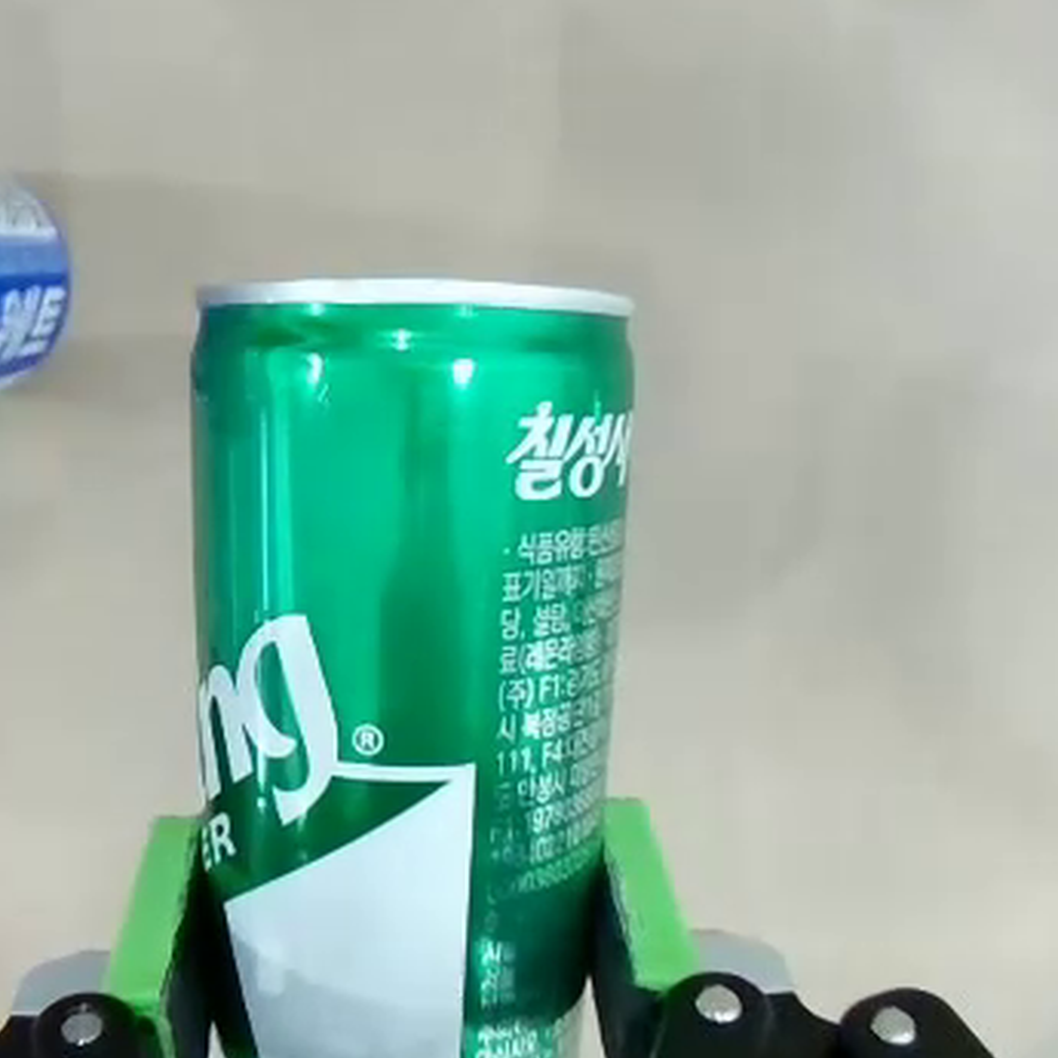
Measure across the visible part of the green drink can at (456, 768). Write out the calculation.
True span ≈ 4.6 cm
Edge pixels: (200, 768), (605, 768)
Apparent span = 605 − 200 = 405 px
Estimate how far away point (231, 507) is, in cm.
11.4
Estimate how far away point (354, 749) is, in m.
0.113
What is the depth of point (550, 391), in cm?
10.9
